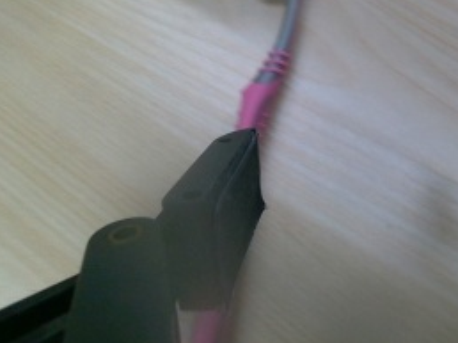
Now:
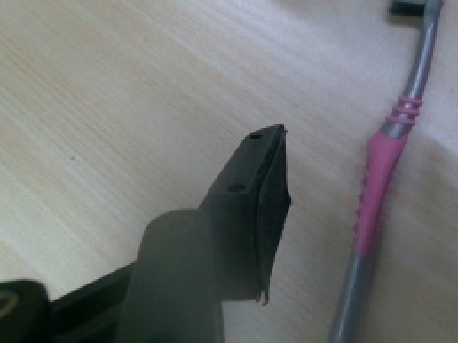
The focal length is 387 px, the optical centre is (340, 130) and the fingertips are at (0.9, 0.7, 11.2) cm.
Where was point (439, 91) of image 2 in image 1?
[310, 51]
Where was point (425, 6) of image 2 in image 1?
out of view
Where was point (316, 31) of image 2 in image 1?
[203, 13]
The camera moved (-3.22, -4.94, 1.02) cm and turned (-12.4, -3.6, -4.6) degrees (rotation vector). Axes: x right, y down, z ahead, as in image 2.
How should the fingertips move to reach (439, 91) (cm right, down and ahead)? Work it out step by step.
Match in image 1: (310, 51)
Lens distortion: small
With the camera's turn undone = (310, 51) rotated by (12.4, 3.6, 4.6) degrees = (344, -43)
Parallax in y = -43 - 91 = -134 px
Pixels from centre = -43 - 130 = -173 px
Depth = (focal length * move down - pixels from centre * move ahead) / parallax = (387 * (-4.94) - (-173) * 1.02) / (-134) = (-1911.78 - (-176.46)) / (-134) = -1735.32 / (-134) = 13.0 cm
Right of the camera = (x - centre x) * depth / focal length = (439 - 340) * 13.0 / 387 = 3.3 cm
Down from the camera = (y - centre y) * depth / focal length = (91 - 130) * 13.0 / 387 = -1.3 cm
From the fingertips = (right, down, depth) - fingertips = (3.3, -1.3, 13.0) - (0.9, 0.7, 11.2) = (2.4, -2.0, 1.8) cm
Would the fingertips close on that exact spot? no
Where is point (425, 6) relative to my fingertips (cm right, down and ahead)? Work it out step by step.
Match in image 1: out of view, so can't triangulate
Estimated depth: about 12.5 cm
Right of the camera = (x - centre x) * depth / focal length = (425 - 340) * 12.5 / 387 = 2.7 cm
Down from the camera = (y - centre y) * depth / focal length = (6 - 130) * 12.5 / 387 = -4.0 cm
From the fingertips = (right, down, depth) - fingertips = (2.7, -4.0, 12.5) - (0.9, 0.7, 11.2) = (1.8, -4.7, 1.3) cm
Would the fingertips close on that exact spot? no
